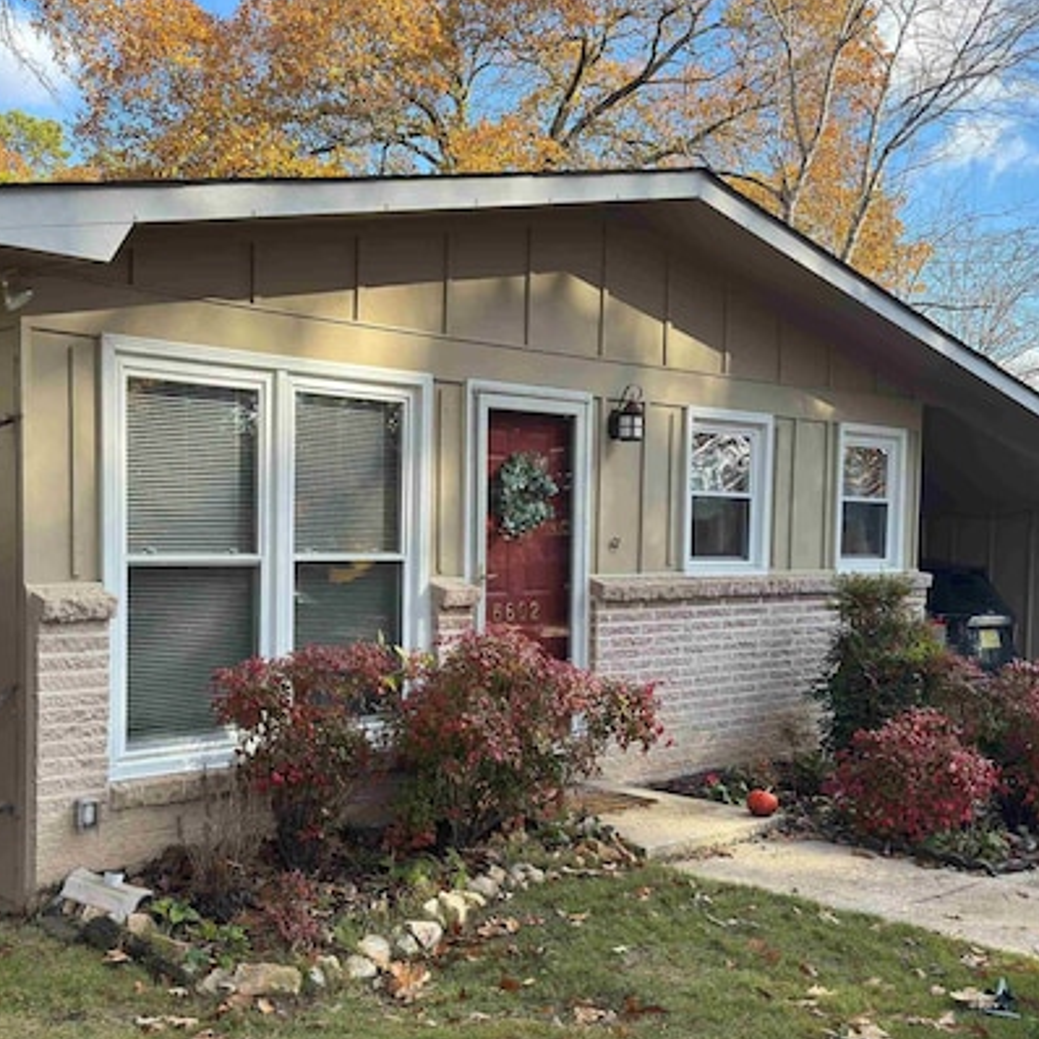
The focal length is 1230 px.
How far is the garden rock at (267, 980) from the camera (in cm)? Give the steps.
Edge pixels: (231, 979), (303, 982)
Actual size ≈ 26.0 cm
Size in the image = √((303 - 231)² + (982 - 979)²) = 72 px
Distance from the camera = focal length × actual size / size in the image = 1230 × 26.0 / 72 = 444.2 cm
